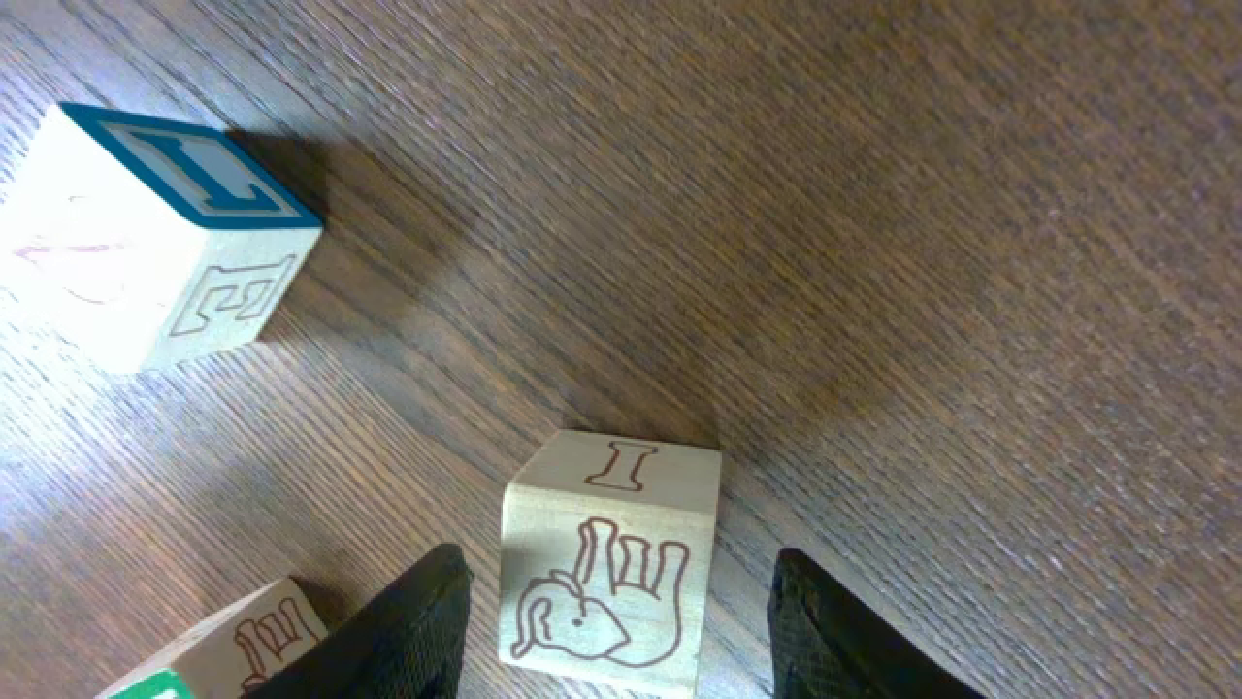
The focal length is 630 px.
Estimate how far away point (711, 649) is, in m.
0.121
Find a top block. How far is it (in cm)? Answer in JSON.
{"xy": [158, 235], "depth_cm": 9.3}
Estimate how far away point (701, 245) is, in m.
0.108
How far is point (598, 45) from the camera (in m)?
0.106
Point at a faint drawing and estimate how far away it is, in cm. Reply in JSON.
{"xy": [571, 602], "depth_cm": 9.0}
